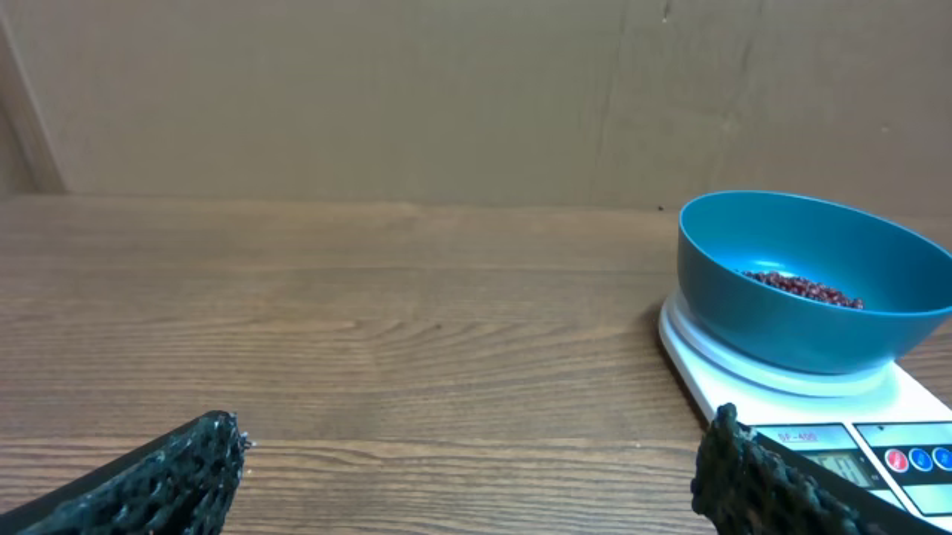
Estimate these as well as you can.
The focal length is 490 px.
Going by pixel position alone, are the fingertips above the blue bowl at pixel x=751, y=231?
No.
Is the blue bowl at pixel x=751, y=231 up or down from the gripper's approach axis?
Down.
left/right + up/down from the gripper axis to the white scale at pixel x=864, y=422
Right: 9.4 in, down: 5.6 in.
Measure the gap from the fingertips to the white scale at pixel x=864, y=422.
About 12.5 in.
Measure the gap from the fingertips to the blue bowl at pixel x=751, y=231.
About 15.3 in.
